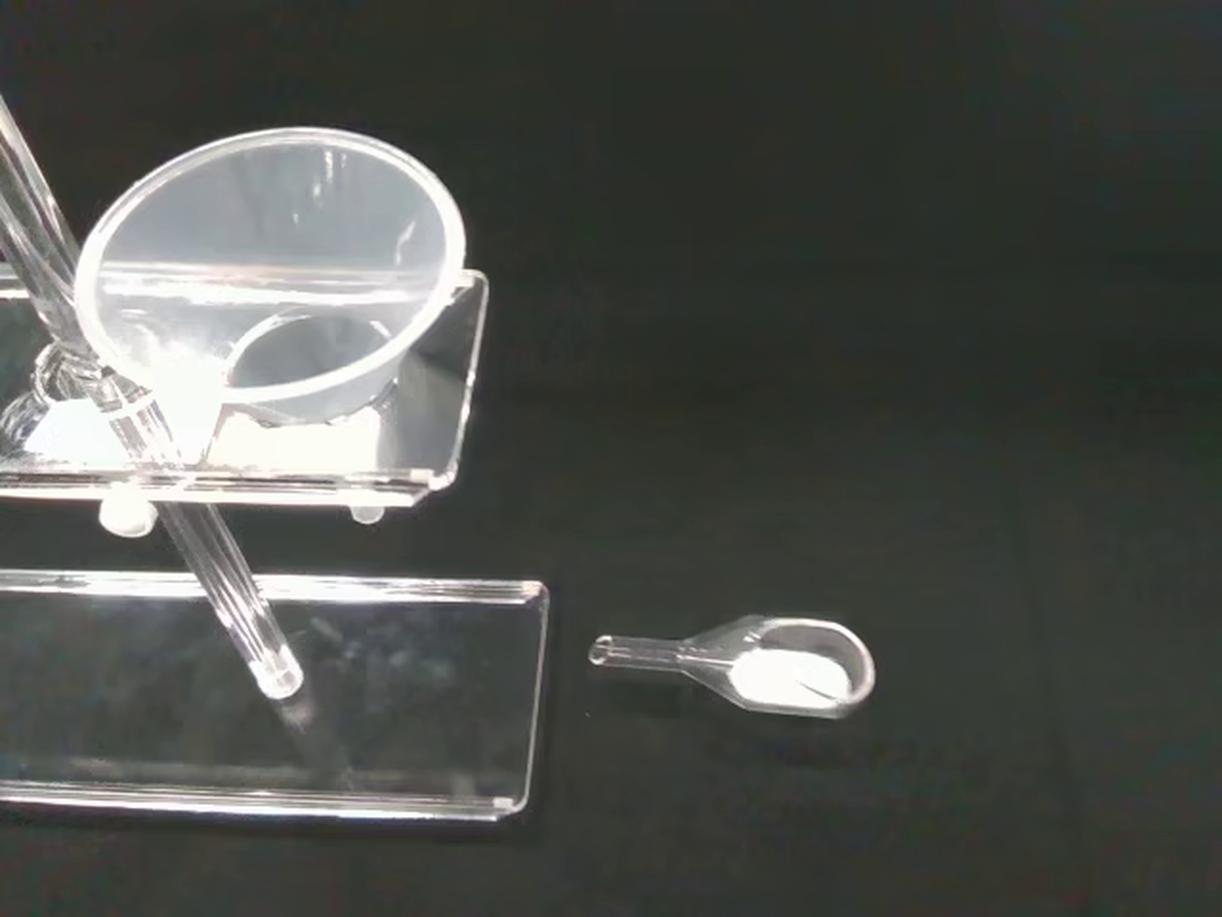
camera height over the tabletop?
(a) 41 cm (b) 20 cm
a
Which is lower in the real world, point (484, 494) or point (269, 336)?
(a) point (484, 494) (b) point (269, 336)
a
